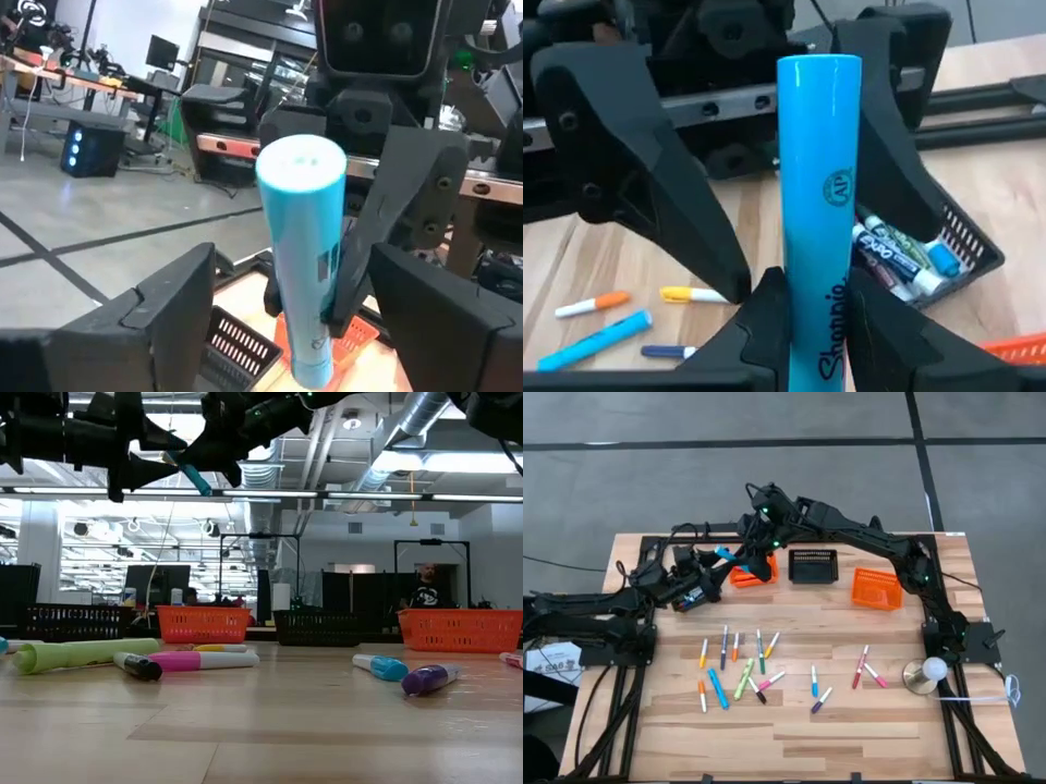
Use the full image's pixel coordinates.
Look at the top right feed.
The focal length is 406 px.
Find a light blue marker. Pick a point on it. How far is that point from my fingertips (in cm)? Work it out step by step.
Where the fingertips would meet: at (815, 281), depth ≈ 10.9 cm
Light blue marker: at (820, 223), depth ≈ 9.1 cm
Ahead = object depth - fingertip depth = 9.1 - 10.9 = -1.8 cm
Right of the fingertips ≈ -0.1 cm
Down from the fingertips ≈ -1.6 cm
Straight-line distance = √(ahead² + right² + down²) = √((-1.8)² + (-0.1)² + (-1.6)²) = 2.4 cm
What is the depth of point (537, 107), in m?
0.125
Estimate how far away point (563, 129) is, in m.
0.111
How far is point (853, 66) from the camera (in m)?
0.083
